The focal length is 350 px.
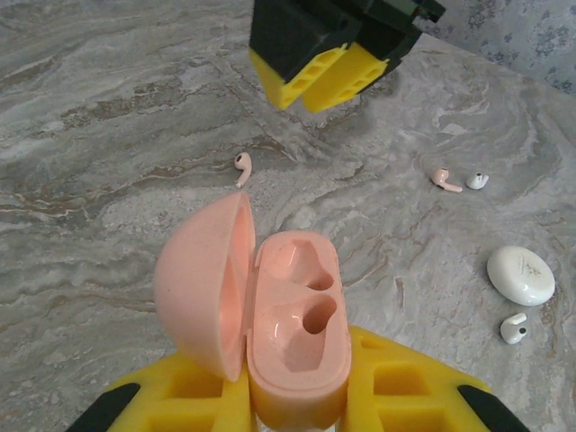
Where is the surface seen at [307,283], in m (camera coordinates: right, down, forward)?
(0.005, 0.015, 0.077)

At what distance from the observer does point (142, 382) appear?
2.46 inches

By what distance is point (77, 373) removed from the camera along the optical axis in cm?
19.0

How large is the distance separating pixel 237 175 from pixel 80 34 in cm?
25.6

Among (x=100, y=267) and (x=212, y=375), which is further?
(x=100, y=267)

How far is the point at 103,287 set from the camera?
0.221m

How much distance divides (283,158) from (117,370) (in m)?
0.209

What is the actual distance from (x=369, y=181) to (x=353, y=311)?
131 mm

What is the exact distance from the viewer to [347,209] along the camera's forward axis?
299 millimetres

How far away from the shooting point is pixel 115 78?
0.345 metres

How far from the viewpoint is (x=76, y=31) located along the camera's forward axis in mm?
380

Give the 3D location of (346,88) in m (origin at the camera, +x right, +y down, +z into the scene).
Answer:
(0.038, -0.081, 0.223)

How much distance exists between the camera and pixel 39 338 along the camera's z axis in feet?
0.644

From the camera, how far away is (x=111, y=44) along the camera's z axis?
379 mm

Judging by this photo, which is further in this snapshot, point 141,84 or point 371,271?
point 141,84

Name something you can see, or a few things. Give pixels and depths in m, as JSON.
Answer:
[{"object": "white earbud", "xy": [477, 180], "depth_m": 0.338}, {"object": "shut white case", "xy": [520, 274], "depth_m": 0.267}, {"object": "pink charging case", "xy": [292, 315], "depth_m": 0.069}]

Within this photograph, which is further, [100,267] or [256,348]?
[100,267]

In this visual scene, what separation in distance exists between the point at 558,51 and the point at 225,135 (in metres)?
0.553
